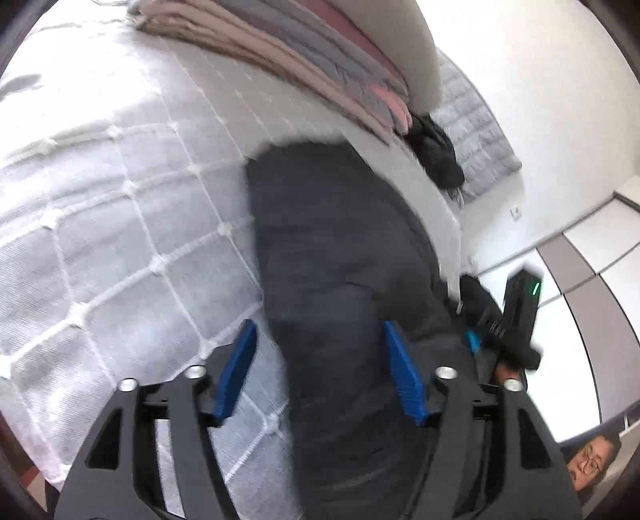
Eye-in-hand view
For this image, determine the depth of the point at <123, 161>.

12.6 centimeters

What distance is the white quilted bed cover located at <119, 208> from the camera at?

11.9 centimeters

Please tell me the depth of the point at <116, 207> as seen from the camera.

11.7 centimeters

